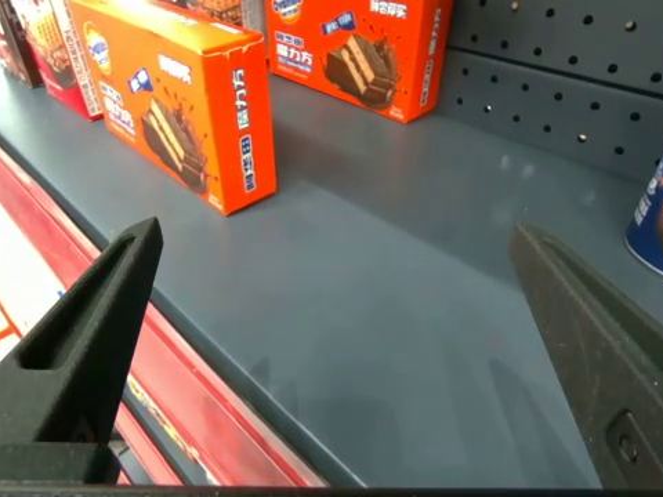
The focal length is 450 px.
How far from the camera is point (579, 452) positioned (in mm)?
201

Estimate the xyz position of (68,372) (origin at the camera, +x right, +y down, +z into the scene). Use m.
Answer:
(-0.044, 0.021, 0.073)

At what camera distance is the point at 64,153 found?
0.347 m

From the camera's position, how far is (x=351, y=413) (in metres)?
0.205

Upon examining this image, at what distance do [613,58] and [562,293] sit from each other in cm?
31.3

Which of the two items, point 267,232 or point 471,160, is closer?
point 267,232

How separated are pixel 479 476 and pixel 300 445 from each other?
0.074 meters

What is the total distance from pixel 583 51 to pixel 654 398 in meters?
0.344

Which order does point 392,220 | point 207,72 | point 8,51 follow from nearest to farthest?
1. point 207,72
2. point 392,220
3. point 8,51

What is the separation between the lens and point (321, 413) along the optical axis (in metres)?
0.203

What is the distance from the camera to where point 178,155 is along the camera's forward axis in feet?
0.992

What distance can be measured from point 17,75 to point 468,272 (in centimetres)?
47.7

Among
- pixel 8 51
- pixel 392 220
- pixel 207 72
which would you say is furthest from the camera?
pixel 8 51

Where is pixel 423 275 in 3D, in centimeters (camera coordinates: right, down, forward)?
(5.4, 1.6, 27.2)

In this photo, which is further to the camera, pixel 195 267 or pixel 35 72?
pixel 35 72

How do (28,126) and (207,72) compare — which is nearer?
(207,72)

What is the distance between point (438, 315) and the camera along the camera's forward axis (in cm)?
25.1

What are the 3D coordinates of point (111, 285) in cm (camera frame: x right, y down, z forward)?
(-4.7, 0.8, 9.3)

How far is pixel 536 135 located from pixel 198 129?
28.1 centimetres

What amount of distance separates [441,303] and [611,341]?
172 millimetres

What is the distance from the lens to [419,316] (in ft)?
0.817

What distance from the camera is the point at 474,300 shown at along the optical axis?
0.854 feet

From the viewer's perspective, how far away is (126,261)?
0.330 ft
